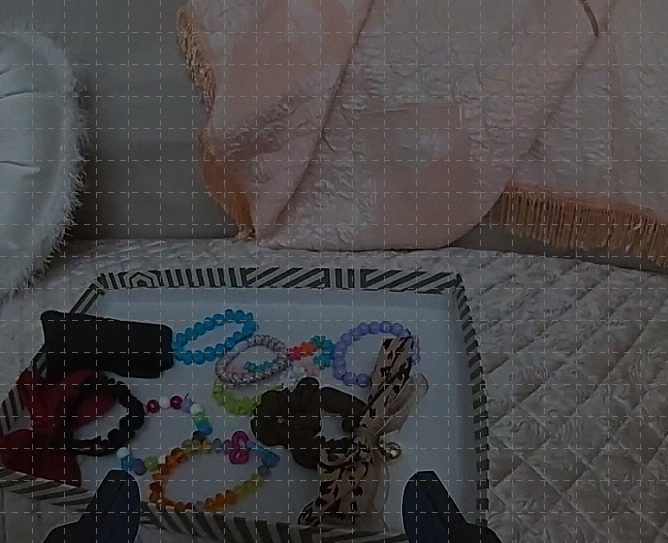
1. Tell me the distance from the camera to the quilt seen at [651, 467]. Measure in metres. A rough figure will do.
0.26
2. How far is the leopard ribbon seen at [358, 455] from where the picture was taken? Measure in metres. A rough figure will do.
0.26
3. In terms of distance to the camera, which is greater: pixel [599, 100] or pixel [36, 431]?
pixel [599, 100]
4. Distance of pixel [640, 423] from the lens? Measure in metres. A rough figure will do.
0.29
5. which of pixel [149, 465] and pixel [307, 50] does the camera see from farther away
pixel [307, 50]
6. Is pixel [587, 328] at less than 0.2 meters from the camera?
no
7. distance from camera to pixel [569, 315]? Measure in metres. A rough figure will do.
0.39
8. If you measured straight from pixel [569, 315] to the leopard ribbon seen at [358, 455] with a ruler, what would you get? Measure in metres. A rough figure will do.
0.25
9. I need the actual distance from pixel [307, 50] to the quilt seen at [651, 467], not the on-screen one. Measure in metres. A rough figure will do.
0.45
